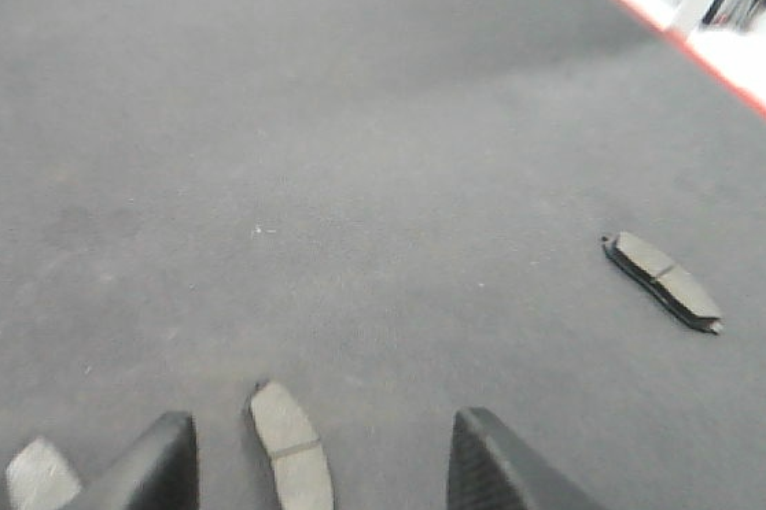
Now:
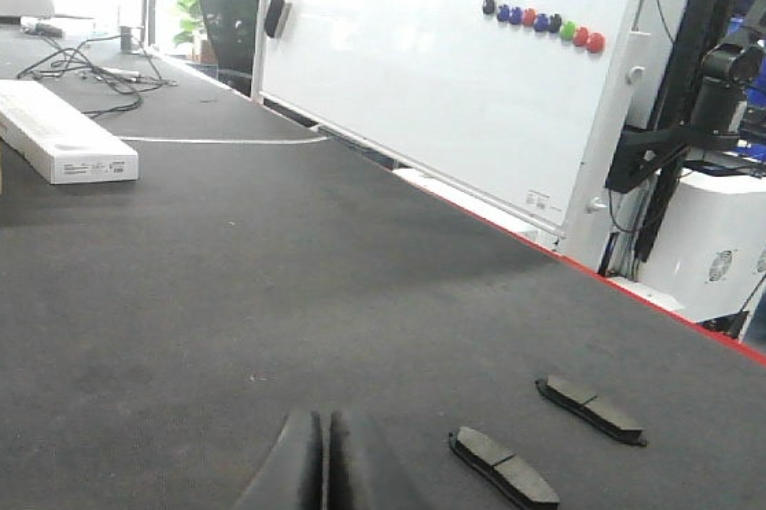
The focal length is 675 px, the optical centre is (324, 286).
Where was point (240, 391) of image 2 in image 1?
[244, 249]
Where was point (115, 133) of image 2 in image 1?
out of view
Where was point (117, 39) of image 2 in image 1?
out of view
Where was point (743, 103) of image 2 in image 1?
out of view
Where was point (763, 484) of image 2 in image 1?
out of view
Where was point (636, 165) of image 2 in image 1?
out of view
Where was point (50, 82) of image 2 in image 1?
out of view
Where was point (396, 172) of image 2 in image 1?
out of view
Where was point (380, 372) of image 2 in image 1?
[415, 220]
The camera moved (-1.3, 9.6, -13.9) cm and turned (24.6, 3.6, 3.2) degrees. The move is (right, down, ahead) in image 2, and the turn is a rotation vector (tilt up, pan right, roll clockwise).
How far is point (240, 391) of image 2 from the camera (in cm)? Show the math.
In image 1: (244, 249)
Lens distortion: small
Without the rotation = (244, 249) rotated by (-24.6, -3.6, -3.2) degrees = (199, 559)
Shift in y = 559 - 391 = 168 px
Pixels from centre = 559 - 286 = 273 px
Depth = (focal length * move down - pixels from centre * move ahead) / shift = (675 * 9.6 - 273 * (-13.9)) / 168 = (6480 - (-3794.7)) / 168 = 10274.7 / 168 = 61.2 cm
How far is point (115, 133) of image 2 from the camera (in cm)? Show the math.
In image 1: out of view, so can't triangulate
Depth by eye ≈ 139.9 cm
